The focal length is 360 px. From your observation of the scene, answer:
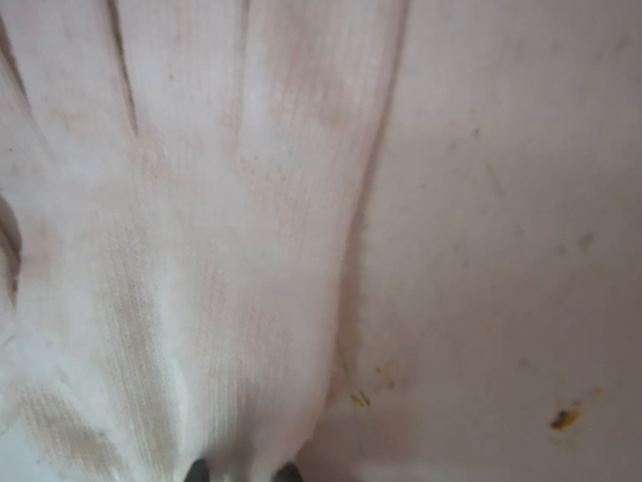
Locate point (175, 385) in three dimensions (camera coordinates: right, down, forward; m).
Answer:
(-0.040, 0.037, 0.091)

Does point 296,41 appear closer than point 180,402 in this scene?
Yes

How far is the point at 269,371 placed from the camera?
82 mm

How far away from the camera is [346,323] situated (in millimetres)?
83

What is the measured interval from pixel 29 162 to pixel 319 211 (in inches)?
3.06

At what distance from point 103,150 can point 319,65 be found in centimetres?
5.2

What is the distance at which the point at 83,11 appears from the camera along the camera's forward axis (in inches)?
2.90

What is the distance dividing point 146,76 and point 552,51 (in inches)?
2.84

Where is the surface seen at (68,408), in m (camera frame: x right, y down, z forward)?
(-0.077, 0.048, 0.094)

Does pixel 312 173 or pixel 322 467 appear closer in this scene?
pixel 312 173

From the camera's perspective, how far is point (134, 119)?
0.077 metres

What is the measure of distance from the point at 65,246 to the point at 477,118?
0.095 meters

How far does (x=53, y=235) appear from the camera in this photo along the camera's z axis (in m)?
0.084

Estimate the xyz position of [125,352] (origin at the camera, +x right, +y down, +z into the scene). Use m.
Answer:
(-0.053, 0.028, 0.086)

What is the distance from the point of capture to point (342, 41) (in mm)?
69

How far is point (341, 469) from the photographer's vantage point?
0.091 metres

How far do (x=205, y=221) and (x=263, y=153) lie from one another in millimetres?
19

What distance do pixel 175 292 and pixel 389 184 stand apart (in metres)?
0.053

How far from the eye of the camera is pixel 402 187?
0.074m

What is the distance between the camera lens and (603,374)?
74mm
